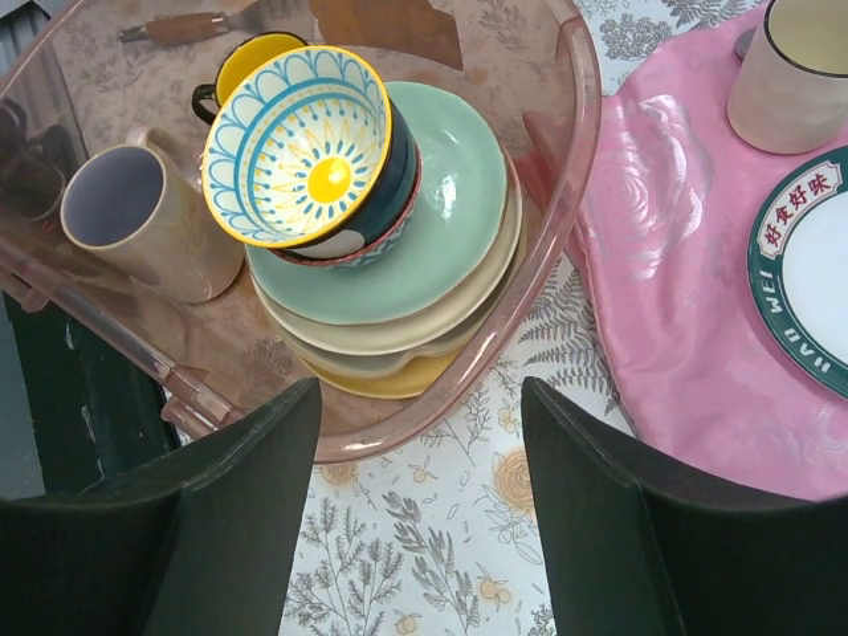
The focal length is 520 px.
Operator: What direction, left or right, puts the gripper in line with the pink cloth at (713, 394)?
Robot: right
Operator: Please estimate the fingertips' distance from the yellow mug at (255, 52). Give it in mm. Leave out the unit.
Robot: 401
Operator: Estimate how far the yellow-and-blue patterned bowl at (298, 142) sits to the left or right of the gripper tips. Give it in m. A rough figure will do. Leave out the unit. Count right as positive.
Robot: -0.08
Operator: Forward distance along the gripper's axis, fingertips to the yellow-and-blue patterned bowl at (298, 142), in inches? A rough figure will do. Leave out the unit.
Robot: 9
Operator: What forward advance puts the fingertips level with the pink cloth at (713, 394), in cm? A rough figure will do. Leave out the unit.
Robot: 11
